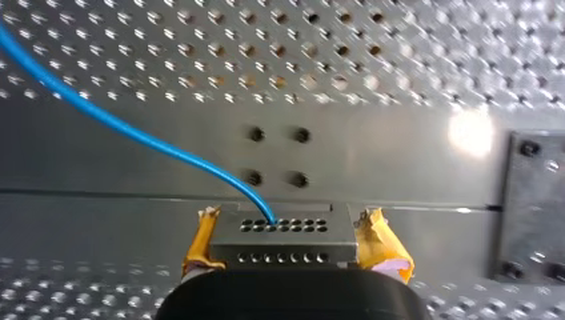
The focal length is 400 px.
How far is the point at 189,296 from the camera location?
0.262 feet

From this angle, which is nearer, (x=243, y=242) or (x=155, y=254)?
(x=243, y=242)

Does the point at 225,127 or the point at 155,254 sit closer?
the point at 225,127

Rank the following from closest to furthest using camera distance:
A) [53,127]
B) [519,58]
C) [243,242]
[243,242], [519,58], [53,127]

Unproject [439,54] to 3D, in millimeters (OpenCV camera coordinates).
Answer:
(95, -72, 248)

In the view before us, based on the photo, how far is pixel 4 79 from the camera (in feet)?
0.90

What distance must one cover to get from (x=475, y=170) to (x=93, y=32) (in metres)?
0.26

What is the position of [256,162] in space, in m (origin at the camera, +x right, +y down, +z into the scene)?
(-0.019, -0.006, 0.269)

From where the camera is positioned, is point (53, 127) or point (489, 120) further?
point (53, 127)

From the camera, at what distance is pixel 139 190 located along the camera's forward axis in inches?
11.03

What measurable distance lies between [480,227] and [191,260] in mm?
218

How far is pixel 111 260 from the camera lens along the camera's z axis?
292 millimetres

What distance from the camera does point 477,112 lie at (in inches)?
9.90

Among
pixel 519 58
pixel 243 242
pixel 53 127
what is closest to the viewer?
pixel 243 242

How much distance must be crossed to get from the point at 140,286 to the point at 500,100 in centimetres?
27.3

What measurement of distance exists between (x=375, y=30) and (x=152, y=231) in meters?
0.20

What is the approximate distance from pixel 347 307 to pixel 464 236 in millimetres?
219

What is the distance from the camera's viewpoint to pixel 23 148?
28.2 cm

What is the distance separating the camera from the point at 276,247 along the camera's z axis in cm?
10.9

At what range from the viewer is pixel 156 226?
284 millimetres

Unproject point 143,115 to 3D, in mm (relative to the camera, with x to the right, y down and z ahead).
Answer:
(-95, -38, 271)

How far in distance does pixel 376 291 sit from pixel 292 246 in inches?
1.31

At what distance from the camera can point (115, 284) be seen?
0.29 metres
